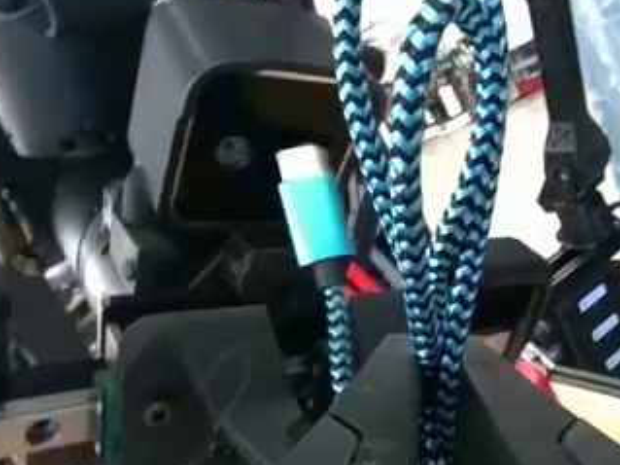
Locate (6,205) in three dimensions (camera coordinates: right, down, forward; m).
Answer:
(-0.109, -0.009, 0.241)

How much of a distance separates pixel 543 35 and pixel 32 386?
0.76 metres

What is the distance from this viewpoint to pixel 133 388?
0.386 feet

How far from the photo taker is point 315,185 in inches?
4.94

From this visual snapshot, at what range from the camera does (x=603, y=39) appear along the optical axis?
229.9 centimetres

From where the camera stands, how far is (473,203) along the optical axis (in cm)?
9.0

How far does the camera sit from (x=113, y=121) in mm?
192

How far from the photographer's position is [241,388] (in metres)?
0.12

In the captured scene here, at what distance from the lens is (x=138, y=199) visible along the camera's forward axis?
156 mm

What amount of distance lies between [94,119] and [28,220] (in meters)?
0.08

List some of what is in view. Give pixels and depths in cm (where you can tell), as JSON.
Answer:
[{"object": "teal plug", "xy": [311, 205], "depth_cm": 12.4}, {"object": "blue-and-black braided USB cable", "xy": [416, 127]}]

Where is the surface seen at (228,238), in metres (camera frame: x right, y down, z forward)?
(-0.019, 0.002, 0.158)

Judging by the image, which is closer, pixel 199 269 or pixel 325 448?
pixel 325 448

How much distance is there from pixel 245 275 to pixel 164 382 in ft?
0.12

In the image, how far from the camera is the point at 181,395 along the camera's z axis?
121 millimetres

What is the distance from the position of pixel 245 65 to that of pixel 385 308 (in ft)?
0.20

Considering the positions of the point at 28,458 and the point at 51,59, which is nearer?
the point at 28,458

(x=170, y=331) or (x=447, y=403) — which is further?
(x=170, y=331)
